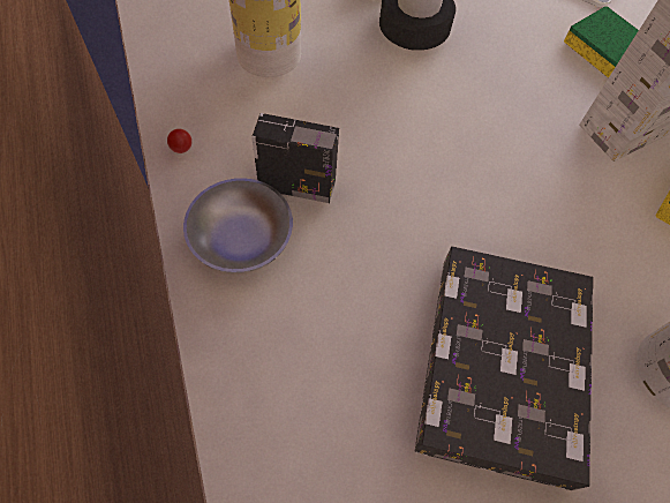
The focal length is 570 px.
Is the bowl near (x=238, y=225) or is the point at (x=604, y=479) the farther one from the camera?

the bowl near (x=238, y=225)

How much distance separates the camera from the point at (x=602, y=12)?

27.7 in

I want to know how far the point at (x=163, y=177) is from the camera.

23.4 in

Tell me how far into the scene the box near (x=295, y=156) sits, measured from the camera.

20.8 in

